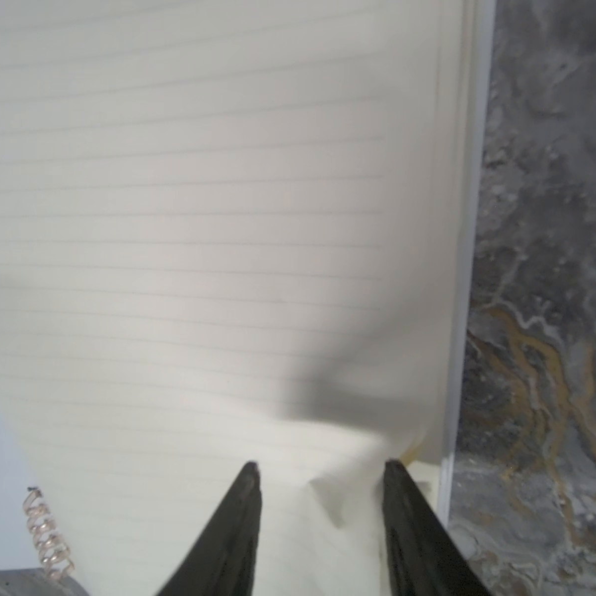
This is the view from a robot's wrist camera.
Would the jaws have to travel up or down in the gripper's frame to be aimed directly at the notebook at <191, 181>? Up.
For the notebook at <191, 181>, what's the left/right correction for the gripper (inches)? Left by 1.5 in.
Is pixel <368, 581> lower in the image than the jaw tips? Yes.
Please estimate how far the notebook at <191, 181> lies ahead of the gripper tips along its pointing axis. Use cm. 3.2 cm.
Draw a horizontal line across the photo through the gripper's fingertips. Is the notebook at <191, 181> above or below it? Above.
